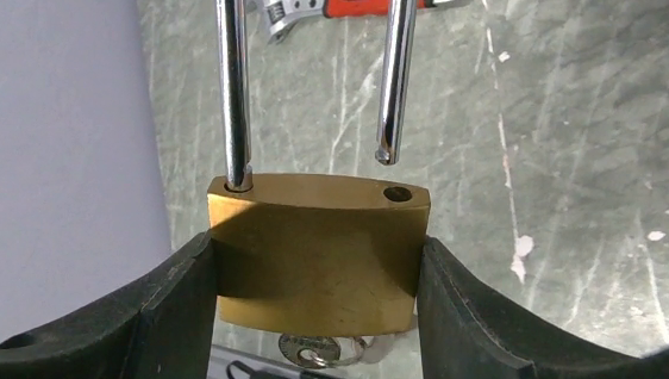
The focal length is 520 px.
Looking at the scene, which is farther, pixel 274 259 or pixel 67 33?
pixel 67 33

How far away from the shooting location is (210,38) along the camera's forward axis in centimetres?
58.4

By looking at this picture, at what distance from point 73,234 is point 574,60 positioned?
0.595 metres

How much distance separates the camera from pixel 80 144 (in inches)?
26.00

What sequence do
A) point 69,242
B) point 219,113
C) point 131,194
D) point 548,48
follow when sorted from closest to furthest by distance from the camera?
point 548,48 < point 219,113 < point 69,242 < point 131,194

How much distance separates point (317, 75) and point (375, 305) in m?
0.351

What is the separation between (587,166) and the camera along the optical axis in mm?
310

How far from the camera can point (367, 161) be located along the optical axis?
43.7 cm

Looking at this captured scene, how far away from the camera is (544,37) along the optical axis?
0.318m

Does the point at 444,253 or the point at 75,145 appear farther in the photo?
the point at 75,145

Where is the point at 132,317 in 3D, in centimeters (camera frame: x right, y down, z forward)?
(-3.3, 2.1, 8.6)

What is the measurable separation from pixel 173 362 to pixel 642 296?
0.289 m

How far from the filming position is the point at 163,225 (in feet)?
2.383

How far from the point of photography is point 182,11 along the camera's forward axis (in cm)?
61.9

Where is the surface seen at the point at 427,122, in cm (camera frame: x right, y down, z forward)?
(7.0, -5.1, 38.8)

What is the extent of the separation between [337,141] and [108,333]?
0.389 metres

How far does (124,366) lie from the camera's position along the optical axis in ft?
0.256

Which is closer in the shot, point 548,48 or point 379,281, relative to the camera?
point 379,281

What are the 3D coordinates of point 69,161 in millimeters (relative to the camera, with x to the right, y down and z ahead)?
(-333, -35, 650)

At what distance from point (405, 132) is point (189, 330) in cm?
31.5

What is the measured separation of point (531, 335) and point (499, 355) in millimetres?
12

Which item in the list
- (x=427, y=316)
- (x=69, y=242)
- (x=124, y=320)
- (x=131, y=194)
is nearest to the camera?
(x=124, y=320)

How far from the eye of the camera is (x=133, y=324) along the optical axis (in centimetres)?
8.4
